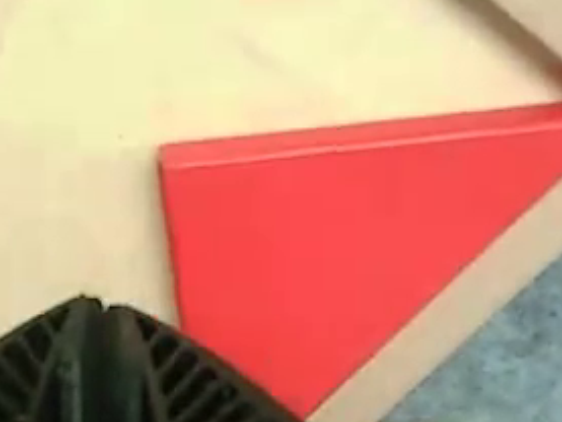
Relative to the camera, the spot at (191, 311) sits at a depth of 14.7 centimetres.
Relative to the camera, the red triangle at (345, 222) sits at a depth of 14.2 centimetres.
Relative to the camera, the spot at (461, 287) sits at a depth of 15.0 centimetres.
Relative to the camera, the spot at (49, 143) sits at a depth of 13.9 centimetres.
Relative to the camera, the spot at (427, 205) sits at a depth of 14.2 centimetres.
